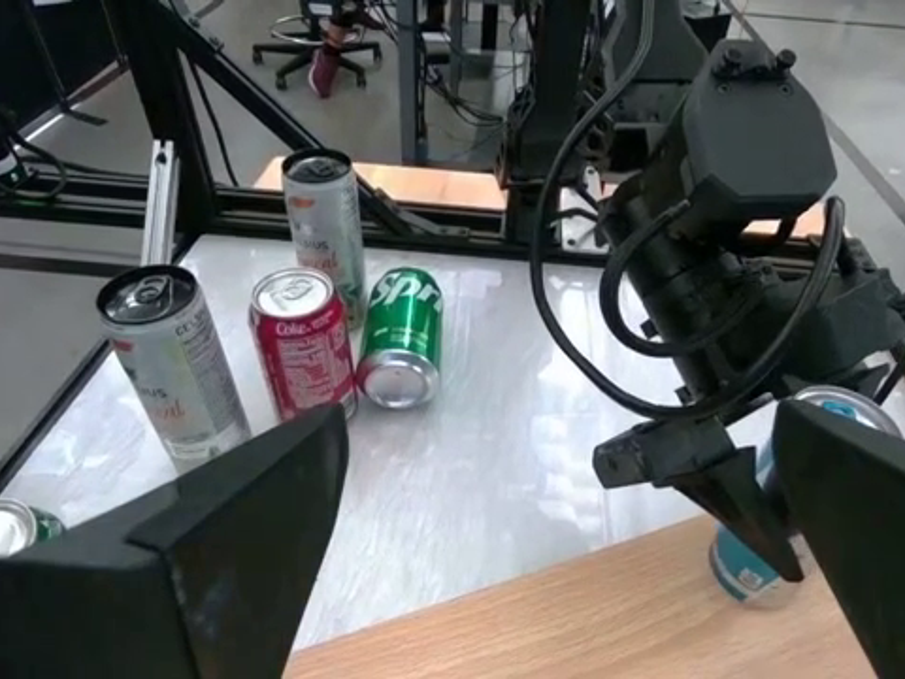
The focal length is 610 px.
> dist the lid at column 295, row 291 to the red can at column 300, row 327? Answer in millimetres.
31 millimeters
> Test: the lid at column 295, row 291 width greater than 100 millimeters?
nope
> How far away from the viewer does the lid at column 295, row 291 sit? Answer in millimetres.
426 millimeters
